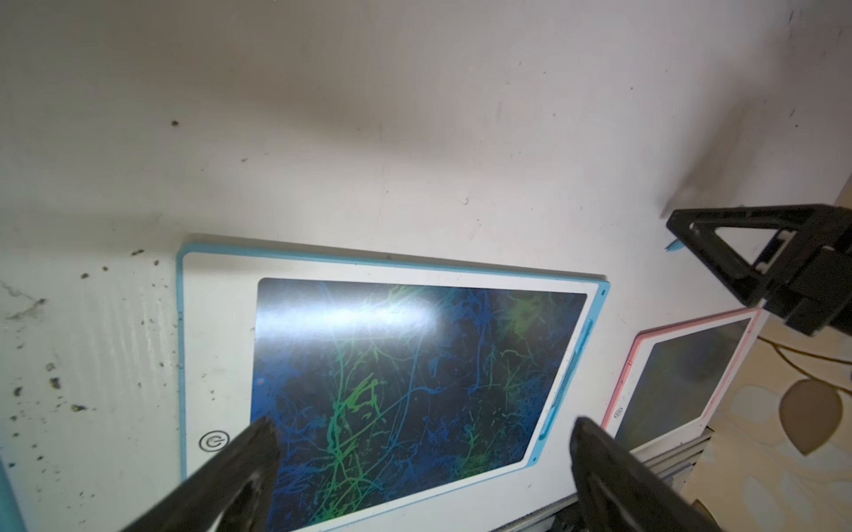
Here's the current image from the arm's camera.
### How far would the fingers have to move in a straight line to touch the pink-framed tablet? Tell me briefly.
Roughly 0.435 m.

